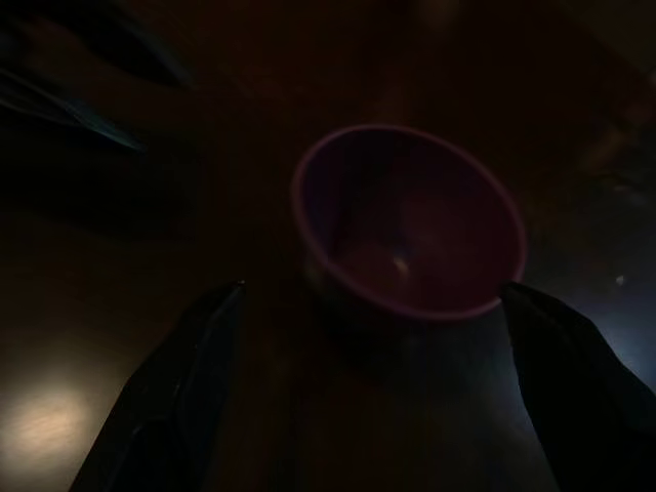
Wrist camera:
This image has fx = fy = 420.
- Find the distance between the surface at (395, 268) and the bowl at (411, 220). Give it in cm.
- about 2.9 centimeters
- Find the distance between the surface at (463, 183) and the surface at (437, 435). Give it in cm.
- about 12.5 centimeters
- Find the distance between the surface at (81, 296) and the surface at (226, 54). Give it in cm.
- about 22.3 centimeters
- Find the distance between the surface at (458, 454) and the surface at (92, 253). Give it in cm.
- about 19.6 centimeters
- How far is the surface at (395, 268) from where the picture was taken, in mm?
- about 234 millimeters
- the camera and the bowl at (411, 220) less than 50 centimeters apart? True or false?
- true
